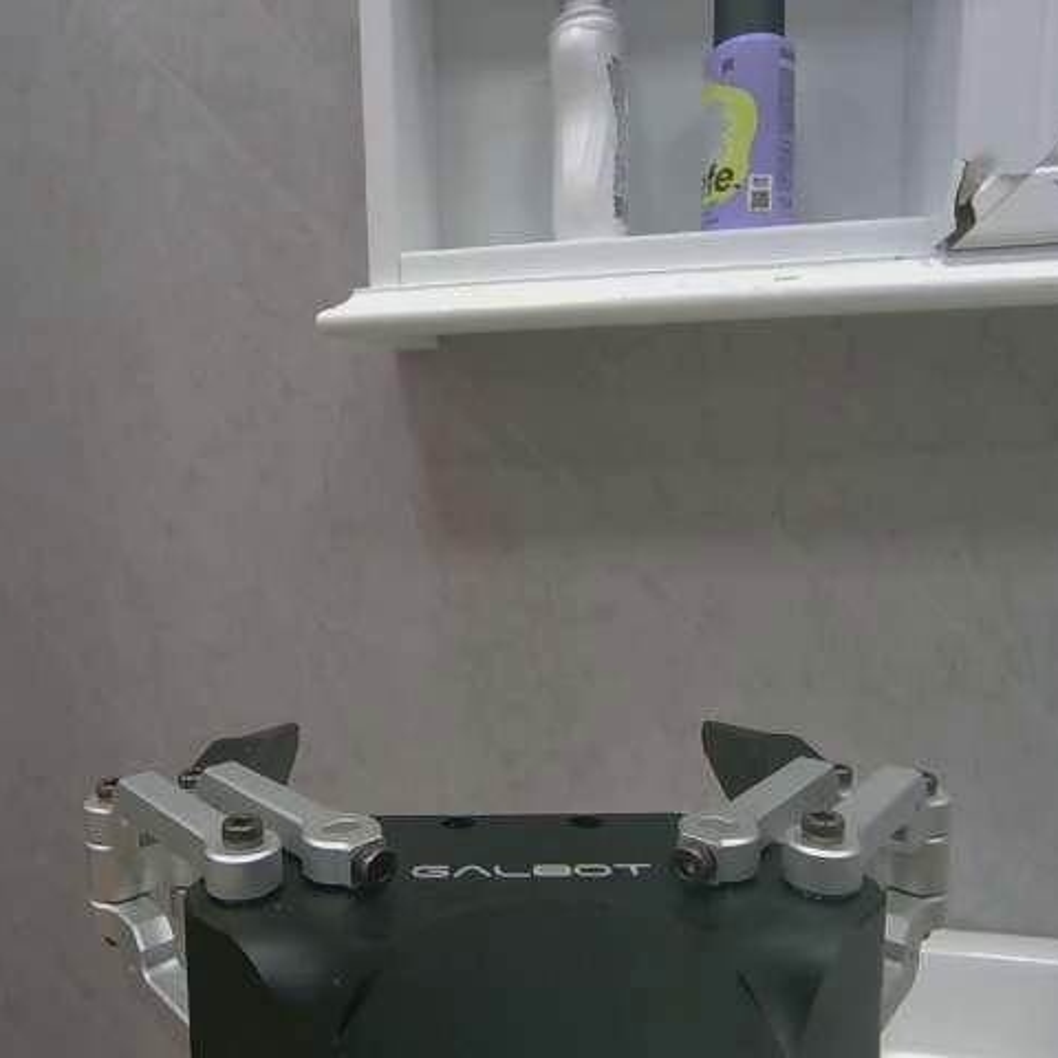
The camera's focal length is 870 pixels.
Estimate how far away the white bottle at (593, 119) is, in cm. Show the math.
True size ≈ 3.7 cm
Opposite edges: (555, 120), (625, 119)
Apparent size = √((625 - 555)² + (120 - 119)²) = 70 px
Depth = focal length · true size / apparent size = 870 · 3.7 / 70 = 46.0 cm
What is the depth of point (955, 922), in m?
0.52
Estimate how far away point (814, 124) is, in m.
0.48
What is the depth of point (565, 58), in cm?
44.7
